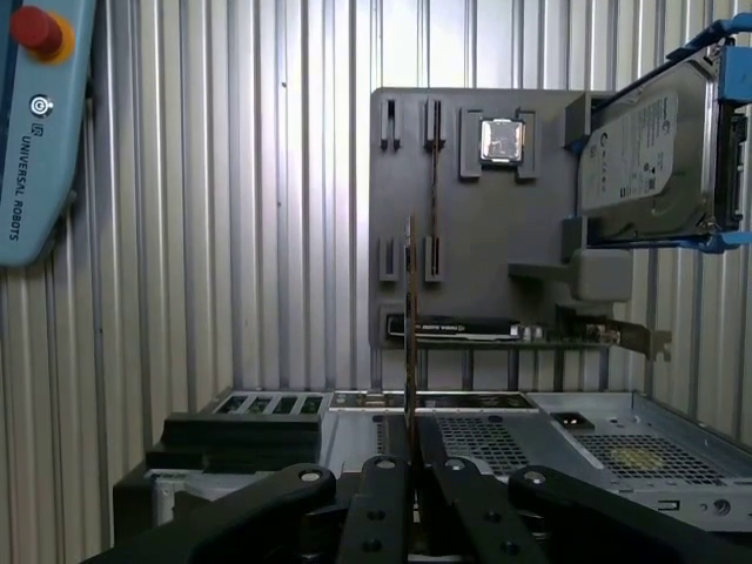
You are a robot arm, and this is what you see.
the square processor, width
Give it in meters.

0.034 metres.

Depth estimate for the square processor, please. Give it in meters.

0.367 metres.

